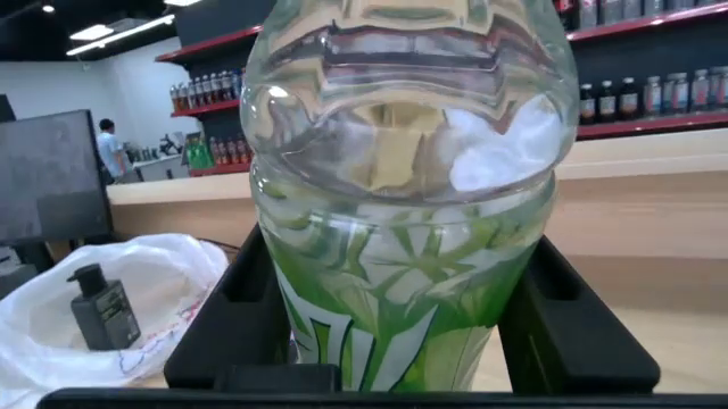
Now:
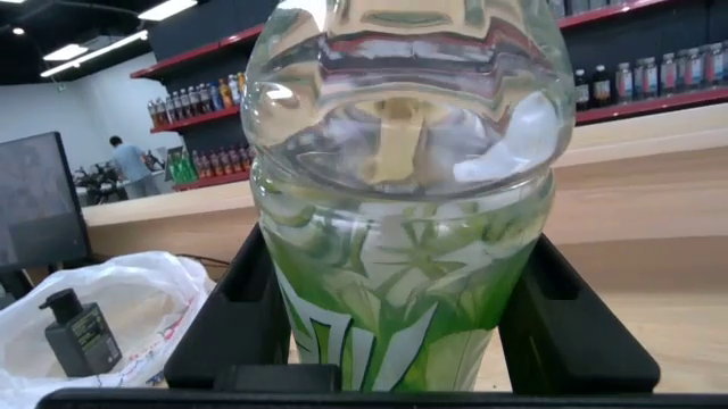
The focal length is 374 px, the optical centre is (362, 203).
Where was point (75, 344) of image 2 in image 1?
[98, 319]
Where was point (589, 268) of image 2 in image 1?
[615, 282]
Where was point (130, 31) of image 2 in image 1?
[156, 15]
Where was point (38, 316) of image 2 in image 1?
[63, 288]
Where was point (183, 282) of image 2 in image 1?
[203, 266]
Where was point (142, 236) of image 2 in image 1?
[163, 218]
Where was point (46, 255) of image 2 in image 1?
[69, 229]
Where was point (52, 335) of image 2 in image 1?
[77, 308]
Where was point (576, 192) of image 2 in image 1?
[605, 204]
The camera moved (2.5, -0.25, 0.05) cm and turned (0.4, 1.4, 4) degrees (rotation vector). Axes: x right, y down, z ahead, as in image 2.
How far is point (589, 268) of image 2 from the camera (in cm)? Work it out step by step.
Same point in image 1: (615, 282)
Lens distortion: small
Corrected for the turn = (615, 282) rotated by (-0.4, -1.4, -4) degrees = (607, 266)
Shift in x = 607 − 589 = 18 px
Pixels from centre = 607 − 362 = 245 px
Depth = (focal length × move right − pixels from centre × move ahead) / shift = (374 × 2.5 − 245 × 0.05) / 18 = (935 − 12.25) / 18 = 922.75 / 18 = 51.3 cm
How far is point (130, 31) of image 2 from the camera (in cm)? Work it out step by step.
Same point in image 1: (156, 15)
Lens distortion: small
Corrected for the turn = (156, 15) rotated by (-0.4, -1.4, -4) degrees = (132, 31)
Shift in x = 132 − 130 = 2 px, too small to triangulate
Depth by eye ≈ 421.5 cm
